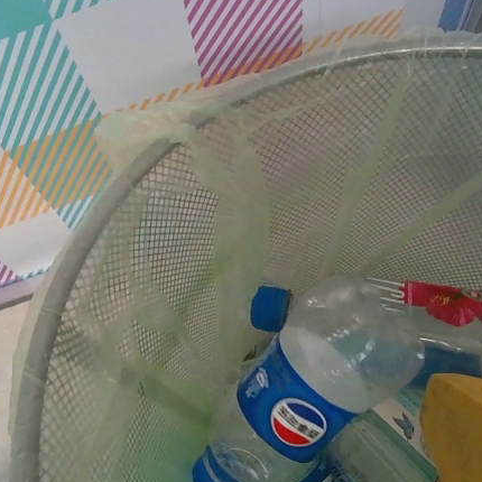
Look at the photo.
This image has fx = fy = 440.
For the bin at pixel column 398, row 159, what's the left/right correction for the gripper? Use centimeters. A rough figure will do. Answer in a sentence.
Taken left-right from the claw, the bin at pixel column 398, row 159 is located 10 cm to the right.
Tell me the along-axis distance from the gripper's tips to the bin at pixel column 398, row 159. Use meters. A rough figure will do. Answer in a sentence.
Depth-wise, along the approach, the bin at pixel column 398, row 159 lies in front of the fingers by 0.14 m.
